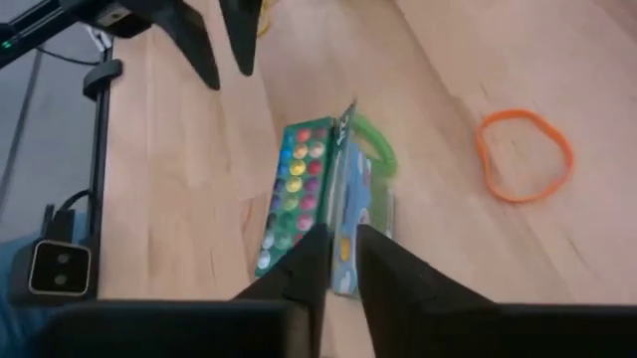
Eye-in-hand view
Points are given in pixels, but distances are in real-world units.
1. What's the length of the vector from pixel 282,320 to pixel 415,289?
Around 3.4 centimetres
2. What's the length of the vector from pixel 403,307 to pixel 619,299?
Around 16.6 centimetres
3. What's the length of the vector from pixel 93,46 to pixel 29,17?
Around 17.3 centimetres
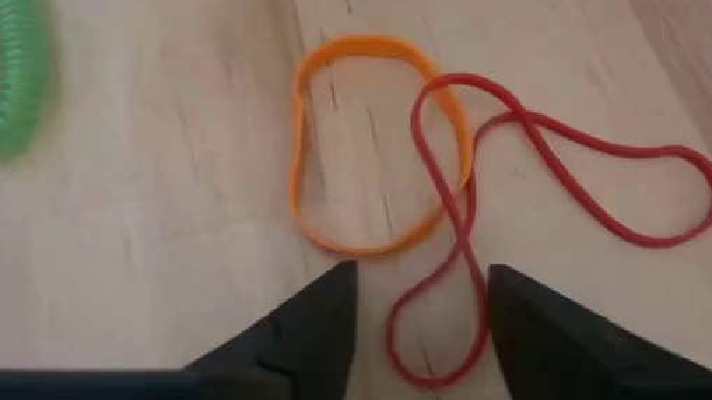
4. What's the length of the vector from pixel 62,276 to pixel 116,290?
Around 1.4 centimetres
5. What's the length of the vector from pixel 114,290 to pixel 227,51?
Around 7.1 centimetres
6. What's the length of the vector from pixel 693,315 to pixel 560,126?
Around 5.9 centimetres
